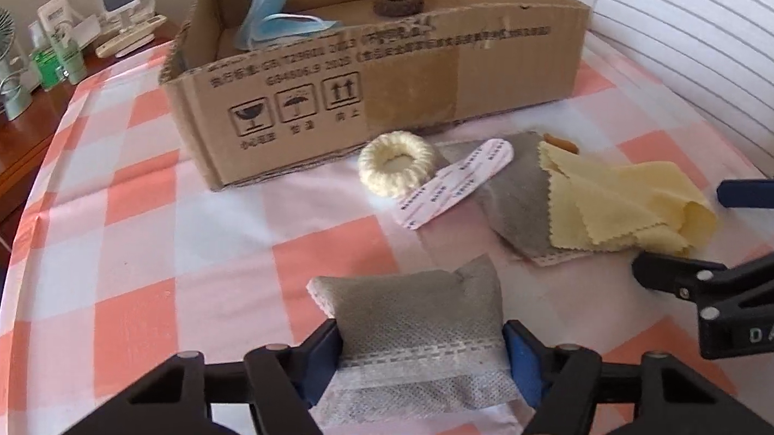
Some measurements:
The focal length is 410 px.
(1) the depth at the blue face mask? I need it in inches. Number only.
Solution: 11.3
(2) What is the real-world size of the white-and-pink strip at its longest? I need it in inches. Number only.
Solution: 2.7
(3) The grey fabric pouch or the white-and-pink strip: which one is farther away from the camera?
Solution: white-and-pink strip
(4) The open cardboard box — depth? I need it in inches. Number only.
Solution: 8.3
